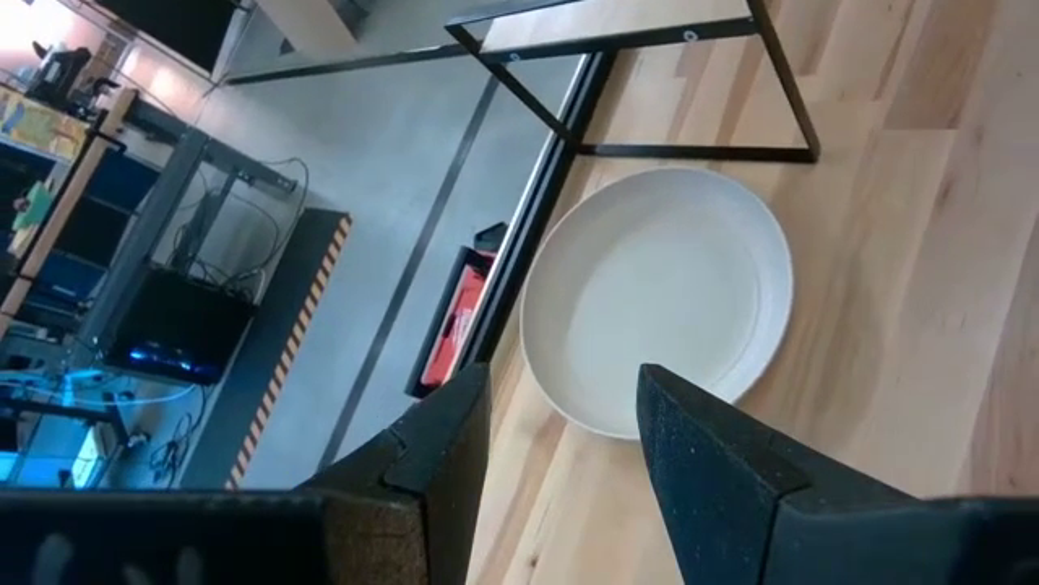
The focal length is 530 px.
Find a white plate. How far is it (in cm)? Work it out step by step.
Location: (661, 281)
Endpoints: (524, 348), (787, 250)
Size in the image = sqrt((787 - 524)^2 + (348 - 250)^2) = 281 px
True size ≈ 19.8 cm
Distance from the camera = focal length * true size / size in the image = 530 * 19.8 / 281 = 37.3 cm
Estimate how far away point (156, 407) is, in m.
3.123
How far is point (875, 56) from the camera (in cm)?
35.6
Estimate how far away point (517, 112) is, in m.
2.052
